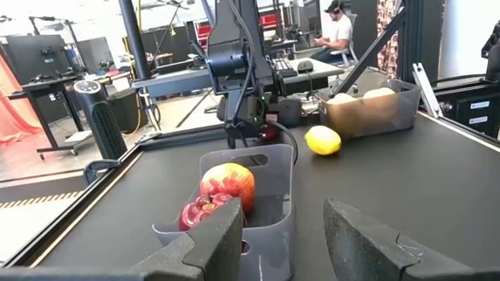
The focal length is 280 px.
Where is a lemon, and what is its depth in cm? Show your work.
Position in the image: (322, 138)
Opposite edges: (311, 128), (334, 152)
Span in pixels = √((334 − 311)² + (152 − 128)²) = 33 px
Actual span ≈ 6.6 cm
Distance from the camera = focal length × actual span / span in pixels = 280 × 6.6 / 33 = 56.0 cm
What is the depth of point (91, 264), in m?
0.365
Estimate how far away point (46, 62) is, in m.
3.278
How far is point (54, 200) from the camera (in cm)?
252.8
